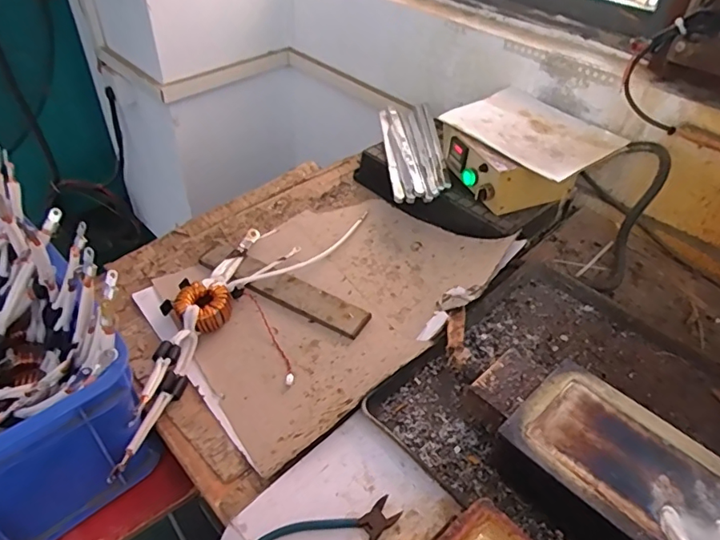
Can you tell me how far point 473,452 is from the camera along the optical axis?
23.90 inches

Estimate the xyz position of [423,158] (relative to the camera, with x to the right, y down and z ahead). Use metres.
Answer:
(0.117, -0.207, 0.972)

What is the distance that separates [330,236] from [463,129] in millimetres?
293

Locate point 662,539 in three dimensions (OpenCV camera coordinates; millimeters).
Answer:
(268, 239, 463)

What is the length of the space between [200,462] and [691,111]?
0.863 m

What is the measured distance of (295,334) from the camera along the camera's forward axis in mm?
763

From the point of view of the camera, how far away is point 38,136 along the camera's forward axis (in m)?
1.288

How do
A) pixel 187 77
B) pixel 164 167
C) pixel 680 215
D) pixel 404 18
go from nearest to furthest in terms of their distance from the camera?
pixel 680 215 → pixel 404 18 → pixel 187 77 → pixel 164 167

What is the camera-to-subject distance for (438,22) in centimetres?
108.1

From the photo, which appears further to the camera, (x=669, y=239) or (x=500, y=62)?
(x=500, y=62)

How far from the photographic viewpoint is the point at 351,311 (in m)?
0.792

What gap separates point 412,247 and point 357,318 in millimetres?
190

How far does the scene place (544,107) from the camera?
96.1 centimetres

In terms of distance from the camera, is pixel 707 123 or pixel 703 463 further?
pixel 707 123

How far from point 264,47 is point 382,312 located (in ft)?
3.277

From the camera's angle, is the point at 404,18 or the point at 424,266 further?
the point at 404,18

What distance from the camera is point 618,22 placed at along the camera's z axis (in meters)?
0.900

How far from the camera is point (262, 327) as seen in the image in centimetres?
77.1

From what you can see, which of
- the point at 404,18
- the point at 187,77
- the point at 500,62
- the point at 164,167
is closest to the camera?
the point at 500,62

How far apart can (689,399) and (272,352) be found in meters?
0.552

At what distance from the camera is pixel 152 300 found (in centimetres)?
80.5

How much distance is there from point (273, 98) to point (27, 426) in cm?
115.3

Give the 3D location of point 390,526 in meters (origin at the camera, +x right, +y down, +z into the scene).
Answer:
(0.032, 0.269, 0.541)
